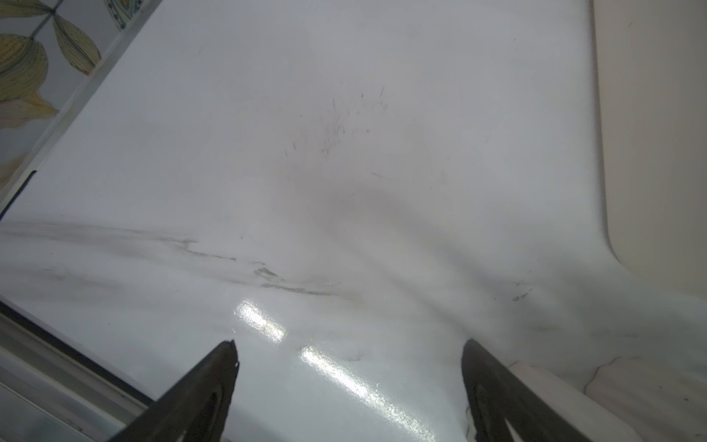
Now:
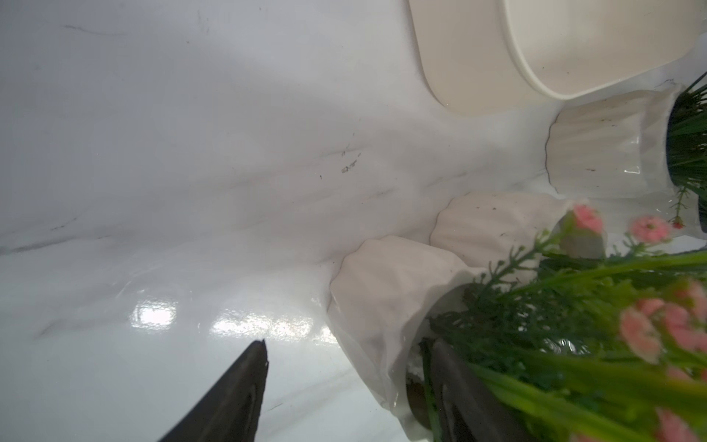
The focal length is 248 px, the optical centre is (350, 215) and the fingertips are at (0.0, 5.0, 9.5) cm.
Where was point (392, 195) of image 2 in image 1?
[554, 332]
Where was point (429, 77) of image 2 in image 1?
[616, 240]
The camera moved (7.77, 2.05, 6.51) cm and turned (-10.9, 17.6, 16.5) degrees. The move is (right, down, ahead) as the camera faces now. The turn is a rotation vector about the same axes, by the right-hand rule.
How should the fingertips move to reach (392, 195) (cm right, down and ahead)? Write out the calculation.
Same point in image 1: (554, 332)
Lens distortion: small
Without the rotation = (554, 332) rotated by (10.9, -17.6, -16.5) degrees = (457, 225)
Shift in x = 457 - 392 = 65 px
Pixels from centre = 457 - 350 = 107 px
Depth = (focal length · move right - pixels from centre · move ahead) / shift = (248 · 7.77 - 107 · 6.51) / 65 = (1926.96 - 696.57) / 65 = 1230.39 / 65 = 18.9 cm
Right of the camera = (x - centre x) · depth / focal length = (392 - 350) · 18.9 / 248 = 3.2 cm
Down from the camera = (y - centre y) · depth / focal length = (195 - 215) · 18.9 / 248 = -1.5 cm
Offset = (right, down, depth) - fingertips = (3.2, -1.5, 18.9) - (0.0, 5.0, 9.5) = (3.2, -6.5, 9.4) cm
Between the fingers? no
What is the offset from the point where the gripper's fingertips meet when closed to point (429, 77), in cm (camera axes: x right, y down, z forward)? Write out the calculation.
Same point in image 1: (616, 240)
Lens distortion: small, but non-square pixels can throw off triangulation
Estimated depth ≈ 18.7 cm
Right of the camera ≈ 6.0 cm
Down from the camera ≈ -9.7 cm
Offset = (right, down, depth) - fingertips = (6.0, -9.7, 18.7) - (0.0, 5.0, 9.5) = (6.0, -14.7, 9.2) cm
Between the fingers? no
